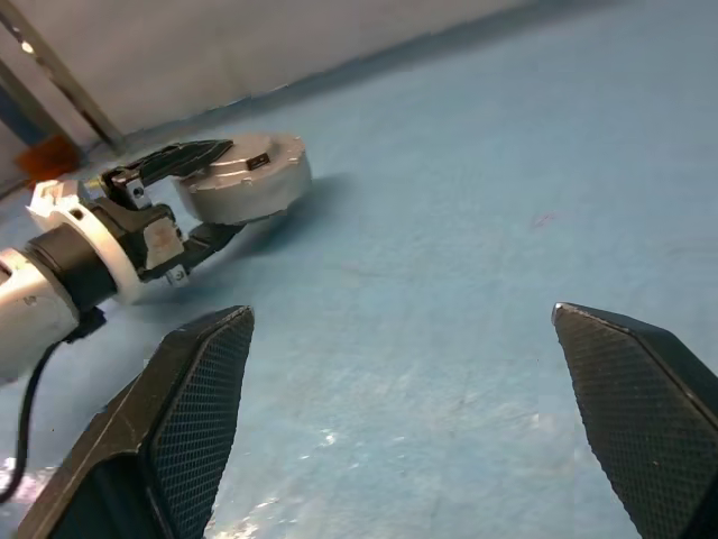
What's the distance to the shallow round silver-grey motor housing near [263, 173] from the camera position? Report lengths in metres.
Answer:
The z-distance from the camera to the shallow round silver-grey motor housing near [263, 173] is 0.301 m.
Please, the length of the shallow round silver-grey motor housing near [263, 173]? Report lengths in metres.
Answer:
The estimated length of the shallow round silver-grey motor housing near [263, 173] is 0.093 m.
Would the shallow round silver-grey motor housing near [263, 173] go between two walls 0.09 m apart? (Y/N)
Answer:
Y
